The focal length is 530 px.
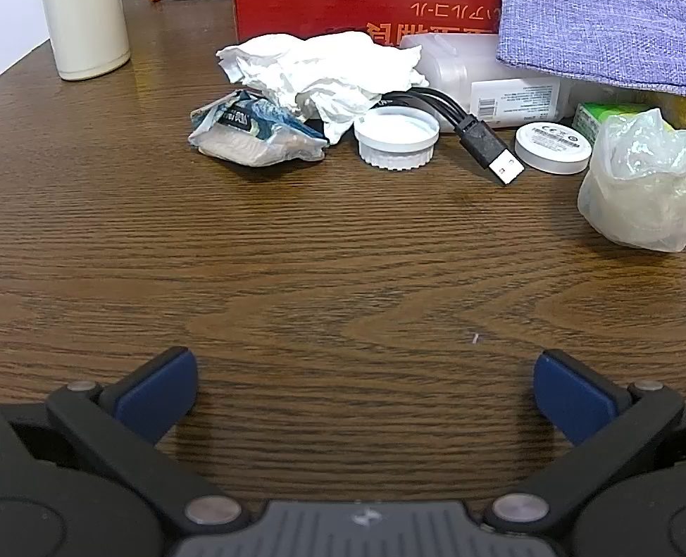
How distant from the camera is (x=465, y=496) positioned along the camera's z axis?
0.425ft

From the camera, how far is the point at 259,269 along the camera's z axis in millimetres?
196

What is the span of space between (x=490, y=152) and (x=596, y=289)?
81mm

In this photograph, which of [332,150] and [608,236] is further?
[332,150]

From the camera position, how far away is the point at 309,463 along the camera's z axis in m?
0.139

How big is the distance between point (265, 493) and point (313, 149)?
0.157 meters

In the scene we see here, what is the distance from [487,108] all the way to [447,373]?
6.19 inches

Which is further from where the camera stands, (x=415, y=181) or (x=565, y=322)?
(x=415, y=181)

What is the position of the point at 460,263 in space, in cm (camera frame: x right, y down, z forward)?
(4.4, -0.5, 19.6)

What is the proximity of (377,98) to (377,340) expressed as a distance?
13.3cm

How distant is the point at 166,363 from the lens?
127 mm

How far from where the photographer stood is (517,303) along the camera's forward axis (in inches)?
7.06

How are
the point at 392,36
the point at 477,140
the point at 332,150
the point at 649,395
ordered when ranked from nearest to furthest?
1. the point at 649,395
2. the point at 477,140
3. the point at 332,150
4. the point at 392,36

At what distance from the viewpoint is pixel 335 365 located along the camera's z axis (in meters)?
0.164

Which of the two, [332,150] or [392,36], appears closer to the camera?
[332,150]

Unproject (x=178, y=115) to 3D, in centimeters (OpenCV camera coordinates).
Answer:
(-10.1, -9.7, 29.6)

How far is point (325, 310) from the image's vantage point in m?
0.180

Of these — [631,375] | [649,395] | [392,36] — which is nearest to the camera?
[649,395]

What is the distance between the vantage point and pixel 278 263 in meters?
0.198

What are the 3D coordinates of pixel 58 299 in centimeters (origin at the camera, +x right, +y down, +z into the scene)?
(-11.1, 1.0, 18.5)

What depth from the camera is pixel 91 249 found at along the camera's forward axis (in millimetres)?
206

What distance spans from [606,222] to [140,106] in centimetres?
27.9

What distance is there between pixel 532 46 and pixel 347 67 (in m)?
0.097
